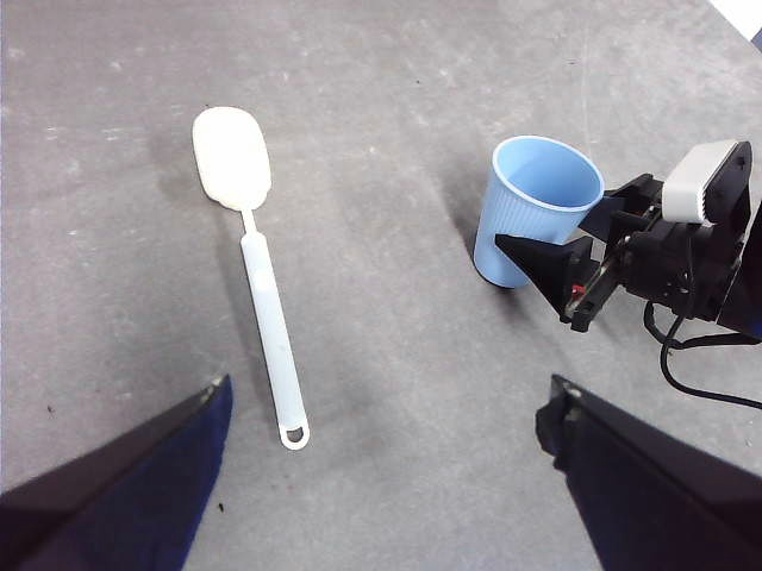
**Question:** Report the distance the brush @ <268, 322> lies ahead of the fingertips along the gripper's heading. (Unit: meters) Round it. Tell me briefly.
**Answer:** I'd say 0.24 metres.

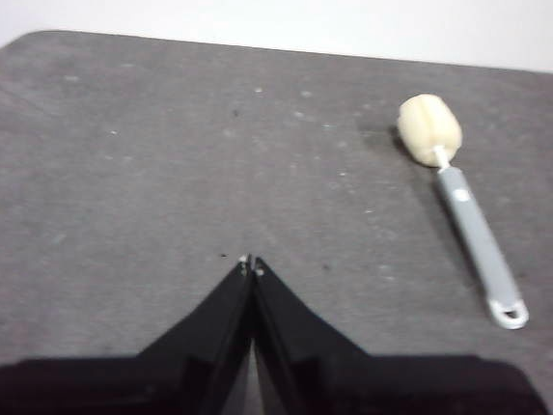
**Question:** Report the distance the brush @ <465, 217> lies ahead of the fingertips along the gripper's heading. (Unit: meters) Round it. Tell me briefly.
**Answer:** I'd say 0.20 metres.

